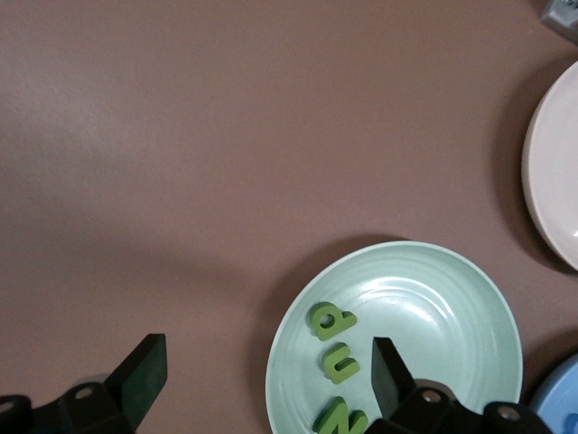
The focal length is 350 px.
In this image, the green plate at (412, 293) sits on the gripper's right.
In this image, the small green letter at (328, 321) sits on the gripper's right.
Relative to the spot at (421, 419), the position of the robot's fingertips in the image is higher.
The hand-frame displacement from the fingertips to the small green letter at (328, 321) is 1.5 inches right, 0.9 inches down and 3.9 inches forward.
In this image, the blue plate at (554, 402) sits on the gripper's right.
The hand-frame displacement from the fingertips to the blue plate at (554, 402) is 9.0 inches right, 3.9 inches down and 4.7 inches forward.
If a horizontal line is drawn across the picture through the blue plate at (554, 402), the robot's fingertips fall above it.
